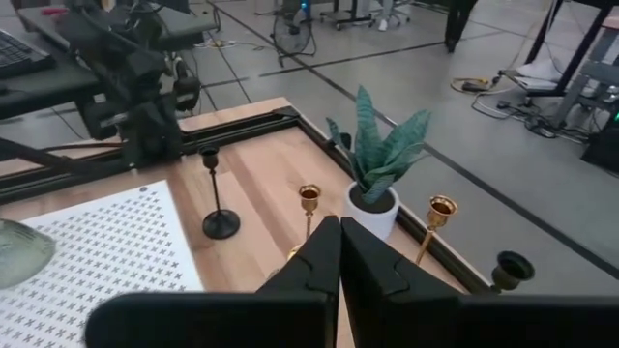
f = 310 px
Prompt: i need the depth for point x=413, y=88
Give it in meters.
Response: About 3.316 m.

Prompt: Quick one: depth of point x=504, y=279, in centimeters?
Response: About 29.5 cm.

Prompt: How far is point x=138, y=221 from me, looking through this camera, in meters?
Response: About 0.387 m.

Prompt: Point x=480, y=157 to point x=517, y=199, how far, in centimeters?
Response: About 46.8 cm.

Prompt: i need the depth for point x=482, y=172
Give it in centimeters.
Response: About 221.9 cm.

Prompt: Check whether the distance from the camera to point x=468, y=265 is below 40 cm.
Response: No.

